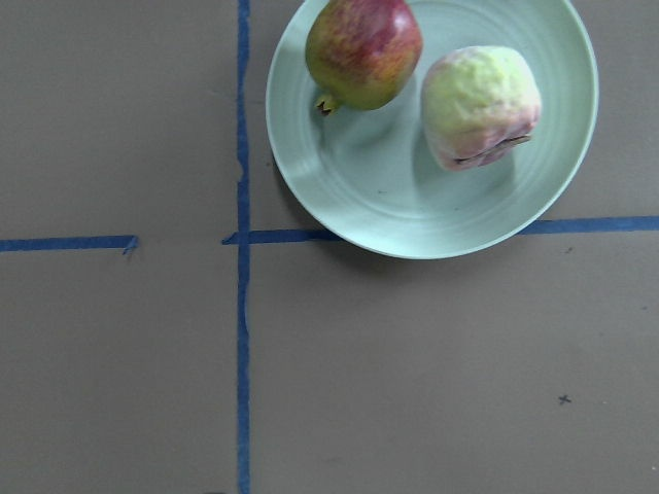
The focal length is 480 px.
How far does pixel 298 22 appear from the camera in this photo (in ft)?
1.145

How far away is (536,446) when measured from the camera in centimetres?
34.5

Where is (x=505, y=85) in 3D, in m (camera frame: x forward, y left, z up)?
(0.276, -0.101, 0.093)

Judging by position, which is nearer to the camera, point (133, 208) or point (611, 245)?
point (611, 245)

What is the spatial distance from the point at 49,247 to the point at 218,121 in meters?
0.179

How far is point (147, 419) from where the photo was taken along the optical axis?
0.385 meters

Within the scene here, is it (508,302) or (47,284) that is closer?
(508,302)

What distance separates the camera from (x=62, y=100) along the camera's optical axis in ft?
1.335

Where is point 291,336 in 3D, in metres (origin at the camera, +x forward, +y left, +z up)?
(0.372, 0.030, -0.071)

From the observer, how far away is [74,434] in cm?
39.2

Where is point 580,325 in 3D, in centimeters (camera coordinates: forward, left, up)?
(34.5, -18.1, -5.8)

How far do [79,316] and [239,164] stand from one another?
0.185 m

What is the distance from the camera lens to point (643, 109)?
0.345m

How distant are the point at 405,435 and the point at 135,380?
0.220 metres

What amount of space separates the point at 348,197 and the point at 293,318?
104mm

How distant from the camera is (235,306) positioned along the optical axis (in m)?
0.379

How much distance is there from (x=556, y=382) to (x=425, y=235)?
14.3cm

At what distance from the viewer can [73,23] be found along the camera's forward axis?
40.8cm

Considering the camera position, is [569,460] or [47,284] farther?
[47,284]

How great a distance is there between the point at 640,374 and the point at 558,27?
25.2 cm

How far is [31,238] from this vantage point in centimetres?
40.5
